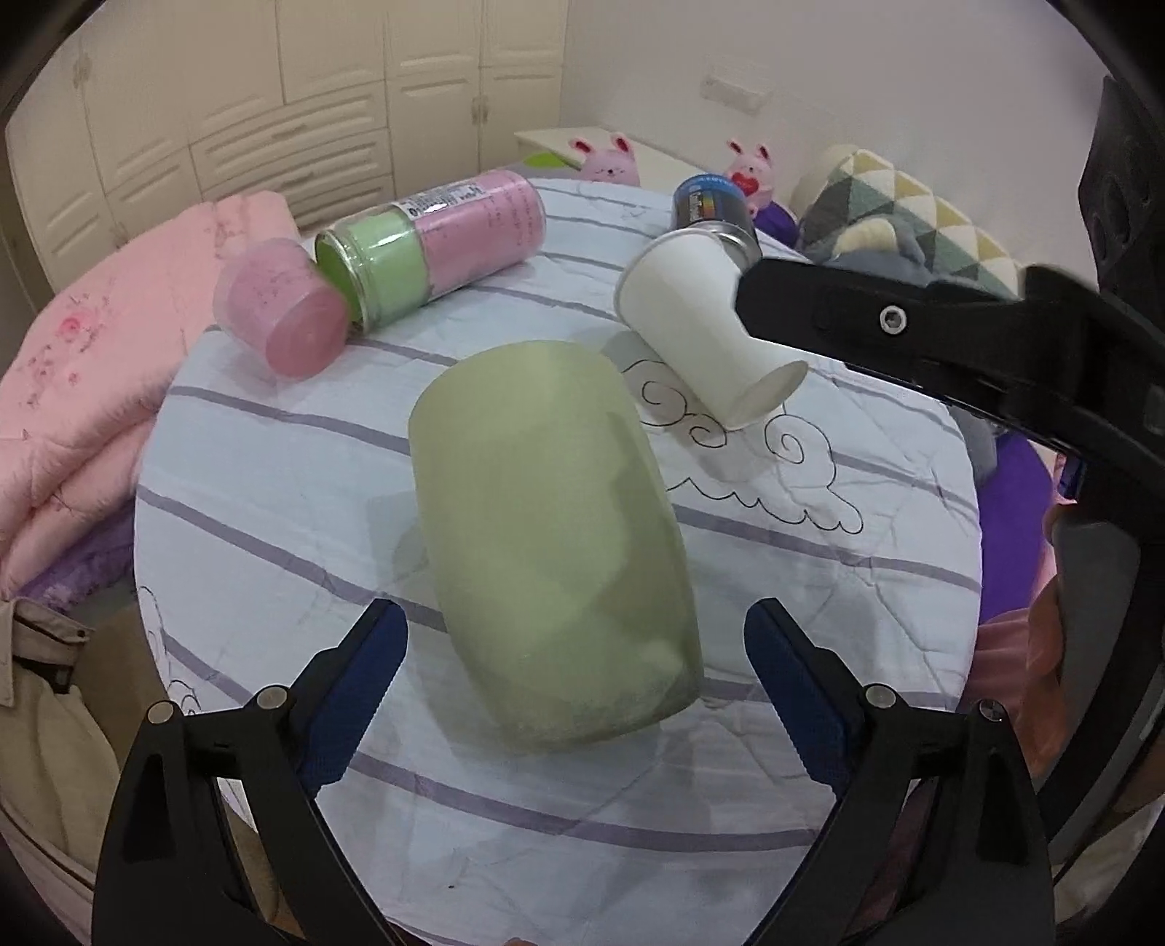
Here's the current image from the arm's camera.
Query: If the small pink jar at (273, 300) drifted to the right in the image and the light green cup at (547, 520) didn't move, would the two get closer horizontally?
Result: yes
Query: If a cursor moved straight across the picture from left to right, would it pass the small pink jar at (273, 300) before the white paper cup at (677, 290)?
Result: yes
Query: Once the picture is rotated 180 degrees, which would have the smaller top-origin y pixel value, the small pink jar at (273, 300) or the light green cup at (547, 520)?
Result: the light green cup
